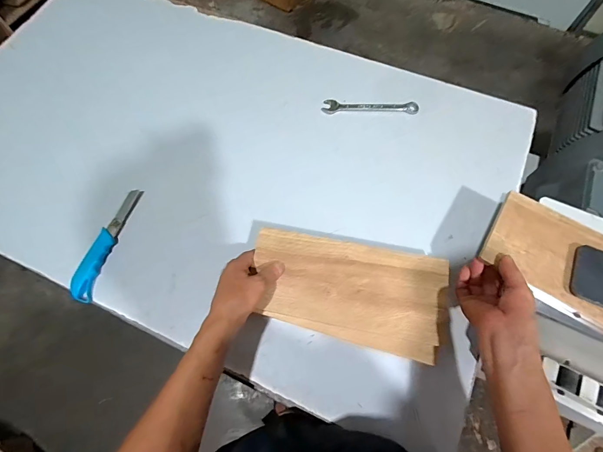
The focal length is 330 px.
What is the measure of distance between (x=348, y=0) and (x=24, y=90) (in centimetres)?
206.2

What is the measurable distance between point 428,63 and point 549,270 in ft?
6.29

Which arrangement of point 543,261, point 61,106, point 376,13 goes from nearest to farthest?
point 543,261
point 61,106
point 376,13

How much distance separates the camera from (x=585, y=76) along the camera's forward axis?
30.83 inches

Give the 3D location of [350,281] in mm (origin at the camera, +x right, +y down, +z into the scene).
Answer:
(75, 85, 511)

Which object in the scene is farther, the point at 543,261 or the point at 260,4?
the point at 260,4

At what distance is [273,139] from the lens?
76.1 cm

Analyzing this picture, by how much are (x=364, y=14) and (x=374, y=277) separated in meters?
2.09

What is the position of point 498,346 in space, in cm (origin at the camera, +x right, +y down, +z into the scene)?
(22.9, 13.9, 38.8)

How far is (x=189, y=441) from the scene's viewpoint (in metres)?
0.37

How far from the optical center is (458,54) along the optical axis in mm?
1941

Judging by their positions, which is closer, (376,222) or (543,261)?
(543,261)

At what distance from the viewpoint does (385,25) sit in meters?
2.05

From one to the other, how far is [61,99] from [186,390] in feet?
2.35

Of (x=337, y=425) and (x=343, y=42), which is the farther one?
(x=343, y=42)

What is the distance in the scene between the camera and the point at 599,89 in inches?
28.59

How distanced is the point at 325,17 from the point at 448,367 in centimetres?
214.8

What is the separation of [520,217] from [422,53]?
188.2cm

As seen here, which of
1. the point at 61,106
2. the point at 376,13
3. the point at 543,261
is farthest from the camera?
the point at 376,13

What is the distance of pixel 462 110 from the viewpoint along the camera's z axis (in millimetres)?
681

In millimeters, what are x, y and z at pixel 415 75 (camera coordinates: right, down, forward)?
(240, -318, 707)

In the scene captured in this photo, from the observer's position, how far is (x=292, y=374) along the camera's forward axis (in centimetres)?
52.6

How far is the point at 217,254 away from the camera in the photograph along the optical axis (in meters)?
0.68
